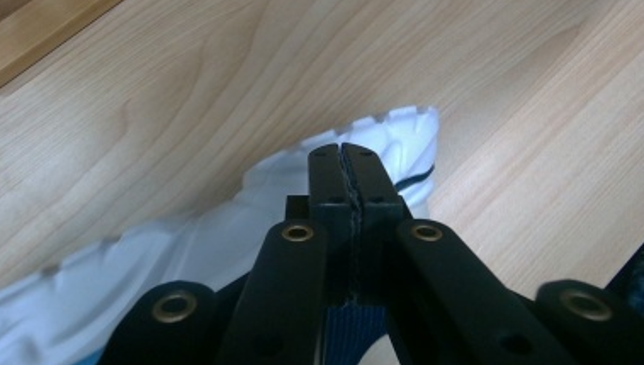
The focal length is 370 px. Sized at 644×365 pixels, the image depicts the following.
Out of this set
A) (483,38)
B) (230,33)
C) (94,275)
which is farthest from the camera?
(483,38)

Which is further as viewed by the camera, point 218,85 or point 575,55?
point 575,55

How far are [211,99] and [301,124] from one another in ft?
0.167

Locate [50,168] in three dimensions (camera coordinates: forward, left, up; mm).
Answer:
(184, 140, 7)

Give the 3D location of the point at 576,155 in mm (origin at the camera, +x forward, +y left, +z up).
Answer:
(226, -155, 17)

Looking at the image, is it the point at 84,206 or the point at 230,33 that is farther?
the point at 230,33

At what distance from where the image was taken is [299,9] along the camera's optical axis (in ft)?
0.696

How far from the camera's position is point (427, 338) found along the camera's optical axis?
65 mm

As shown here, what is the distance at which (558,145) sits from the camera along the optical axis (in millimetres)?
225

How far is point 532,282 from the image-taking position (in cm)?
21.3

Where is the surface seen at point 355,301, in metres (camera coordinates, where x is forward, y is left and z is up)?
(0.092, -0.008, -0.030)

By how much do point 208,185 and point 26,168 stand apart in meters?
0.091

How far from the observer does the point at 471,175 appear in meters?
0.215

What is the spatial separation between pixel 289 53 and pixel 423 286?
0.567ft

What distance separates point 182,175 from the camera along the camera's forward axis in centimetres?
19.3

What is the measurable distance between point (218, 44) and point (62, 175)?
107 millimetres

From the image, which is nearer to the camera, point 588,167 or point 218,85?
point 218,85

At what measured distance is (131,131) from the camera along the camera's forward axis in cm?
19.1

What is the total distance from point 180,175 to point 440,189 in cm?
14.4

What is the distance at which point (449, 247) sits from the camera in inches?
2.98

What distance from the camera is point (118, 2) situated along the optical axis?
0.196 metres

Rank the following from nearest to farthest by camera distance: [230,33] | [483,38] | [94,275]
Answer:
[94,275] < [230,33] < [483,38]

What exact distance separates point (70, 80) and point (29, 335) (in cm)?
12.9
